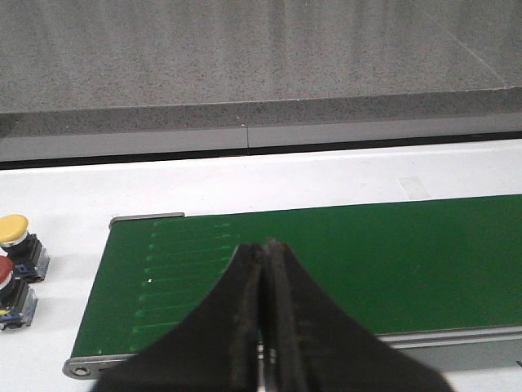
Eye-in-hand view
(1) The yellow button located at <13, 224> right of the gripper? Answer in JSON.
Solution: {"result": false}
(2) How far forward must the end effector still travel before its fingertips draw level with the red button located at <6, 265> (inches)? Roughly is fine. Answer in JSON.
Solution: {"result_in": 9}
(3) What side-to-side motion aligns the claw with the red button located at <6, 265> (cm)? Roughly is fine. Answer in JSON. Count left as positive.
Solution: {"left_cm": 24}
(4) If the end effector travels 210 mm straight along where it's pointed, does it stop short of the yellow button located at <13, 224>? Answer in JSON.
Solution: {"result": true}
